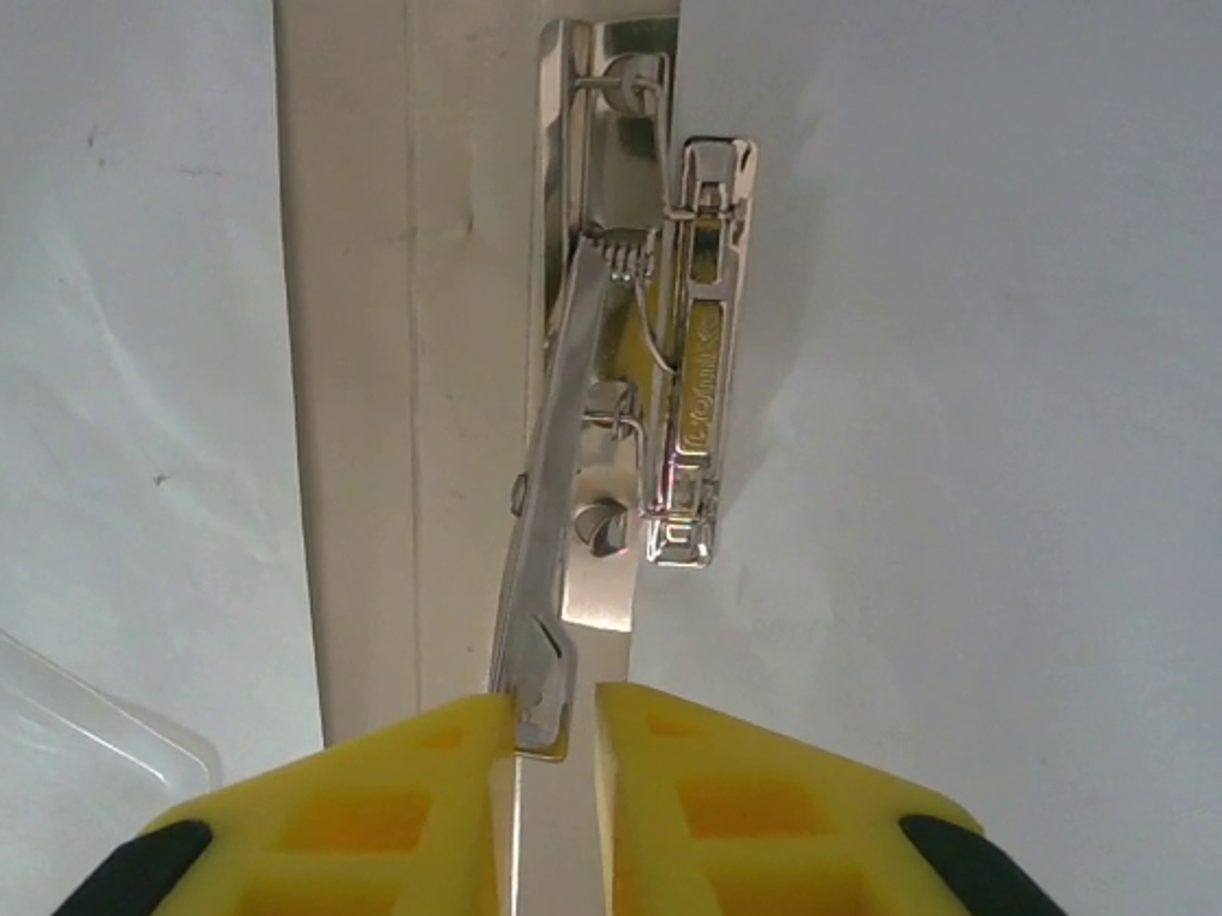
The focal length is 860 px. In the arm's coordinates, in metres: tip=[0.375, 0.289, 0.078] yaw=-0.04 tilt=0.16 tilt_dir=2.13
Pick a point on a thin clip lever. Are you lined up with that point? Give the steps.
Thin clip lever: at (554, 492)
Where the gripper would land: (558, 698)
Error right in the picture ≈ -0.002 m
Error up in the picture ≈ 0.017 m
Picture right, in the arm's axes = (cos(yaw), sin(yaw)) = (cos(-0.04), sin(-0.04)) = (0.999, -0.040)
Picture up, in the arm's axes = (-sin(yaw), cos(yaw)) = (0.040, 0.999)
Move = error right × picture right + error up × picture up = -0.002 × (0.999, -0.040) + 0.017 × (0.040, 0.999) = (-0.001, 0.017) m
Goal = tip + move = (0.375, 0.289) + (-0.001, 0.017) = (0.374, 0.306) m
Distance to move = √((-0.001)² + 0.017²) = 0.017 m
Lined up (within 0.02 m)? 0.017 < 0.02, so yes
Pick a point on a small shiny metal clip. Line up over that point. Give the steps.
Small shiny metal clip: at (670, 383)
Where the gripper would land: (558, 698)
Error right in the picture ≈ 0.014 m
Error up in the picture ≈ 0.024 m
Picture right, in the arm's axes = (cos(yaw), sin(yaw)) = (cos(-0.04), sin(-0.04)) = (0.999, -0.040)
Picture up, in the arm's axes = (-sin(yaw), cos(yaw)) = (0.040, 0.999)
Move = error right × picture right + error up × picture up = 0.014 × (0.999, -0.040) + 0.024 × (0.040, 0.999) = (0.015, 0.023) m
Goal = tip + move = (0.375, 0.289) + (0.015, 0.023) = (0.390, 0.312) m
Distance to move = √(0.015² + 0.023²) = 0.027 m
Already lined up (within 0.02 m)? 0.027 ≥ 0.02, so no
